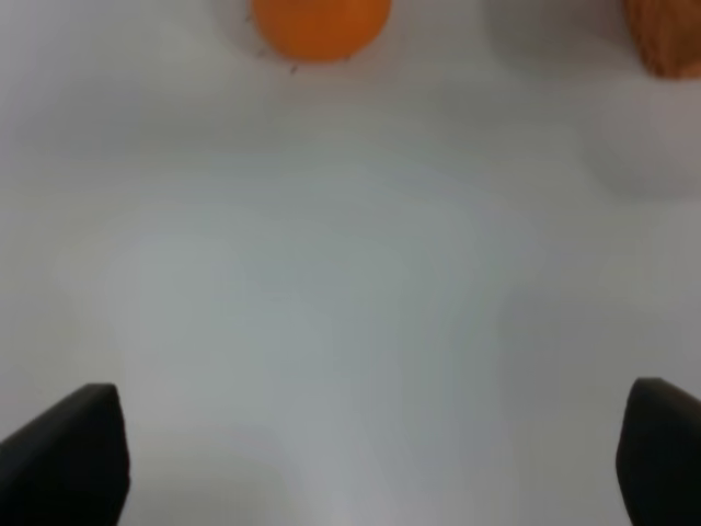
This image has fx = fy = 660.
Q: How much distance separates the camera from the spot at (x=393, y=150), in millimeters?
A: 390 mm
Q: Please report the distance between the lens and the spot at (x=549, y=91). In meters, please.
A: 0.403 m
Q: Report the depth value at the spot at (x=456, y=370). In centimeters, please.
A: 34.6 cm
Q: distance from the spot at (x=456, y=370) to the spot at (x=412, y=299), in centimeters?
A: 4.4 cm
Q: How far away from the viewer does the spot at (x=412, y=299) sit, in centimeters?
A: 35.8 cm
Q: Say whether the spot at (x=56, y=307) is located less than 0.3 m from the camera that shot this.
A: no
